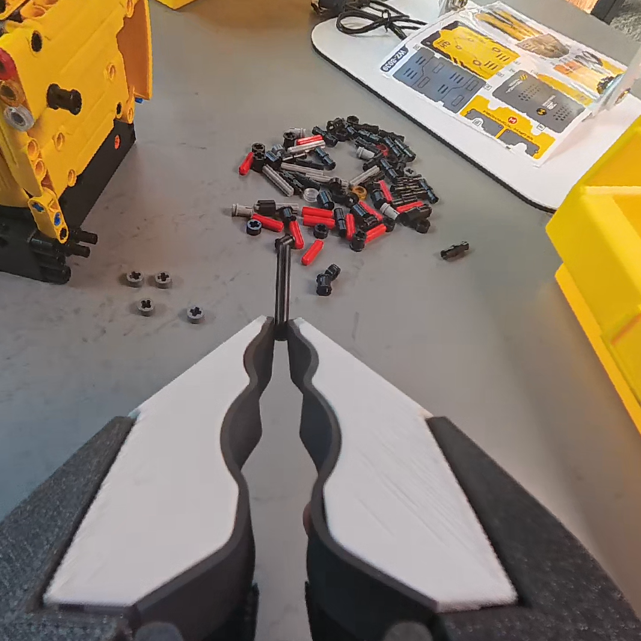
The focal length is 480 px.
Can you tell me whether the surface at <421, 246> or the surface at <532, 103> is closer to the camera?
The surface at <421, 246>
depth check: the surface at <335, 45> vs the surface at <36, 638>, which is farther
The surface at <335, 45>
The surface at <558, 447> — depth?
About 20.5 cm
